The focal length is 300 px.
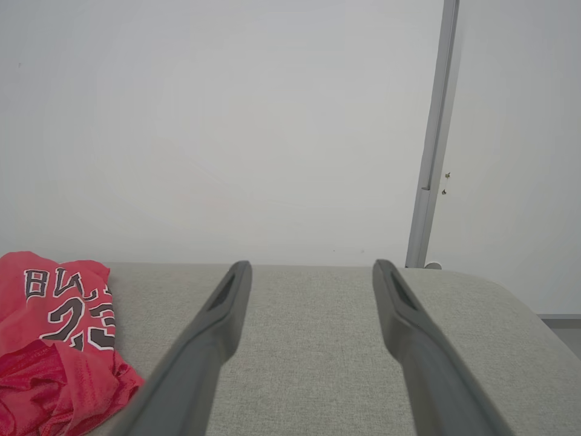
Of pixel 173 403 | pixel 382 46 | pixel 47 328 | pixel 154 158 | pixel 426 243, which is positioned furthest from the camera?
pixel 426 243

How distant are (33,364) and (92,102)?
19.54 inches

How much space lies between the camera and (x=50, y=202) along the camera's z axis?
0.655 metres

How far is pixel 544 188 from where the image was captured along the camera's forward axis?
0.653 metres

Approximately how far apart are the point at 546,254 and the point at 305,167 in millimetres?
637

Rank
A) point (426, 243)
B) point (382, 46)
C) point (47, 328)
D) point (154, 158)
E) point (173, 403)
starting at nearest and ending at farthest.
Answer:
point (173, 403) → point (47, 328) → point (382, 46) → point (154, 158) → point (426, 243)

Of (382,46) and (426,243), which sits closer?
(382,46)

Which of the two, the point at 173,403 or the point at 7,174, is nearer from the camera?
the point at 173,403

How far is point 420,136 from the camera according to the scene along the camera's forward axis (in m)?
0.571

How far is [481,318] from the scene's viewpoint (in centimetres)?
37.8

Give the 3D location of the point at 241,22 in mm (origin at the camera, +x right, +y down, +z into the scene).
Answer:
(-84, -339, 524)

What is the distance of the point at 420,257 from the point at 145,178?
2.102 ft

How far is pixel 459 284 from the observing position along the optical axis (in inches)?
18.11

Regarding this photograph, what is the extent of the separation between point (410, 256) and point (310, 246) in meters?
0.230

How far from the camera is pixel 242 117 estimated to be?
57.7 cm

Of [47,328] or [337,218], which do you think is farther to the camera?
[337,218]

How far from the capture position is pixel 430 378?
6.1 cm

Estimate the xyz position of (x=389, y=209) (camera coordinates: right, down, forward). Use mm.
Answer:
(207, -17, 624)

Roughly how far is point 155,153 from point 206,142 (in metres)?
0.106

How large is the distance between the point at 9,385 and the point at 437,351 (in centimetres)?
32.5

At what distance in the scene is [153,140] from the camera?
0.598 metres

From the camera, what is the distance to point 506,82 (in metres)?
0.583

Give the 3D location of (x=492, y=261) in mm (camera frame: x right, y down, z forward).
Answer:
(501, 108, 723)
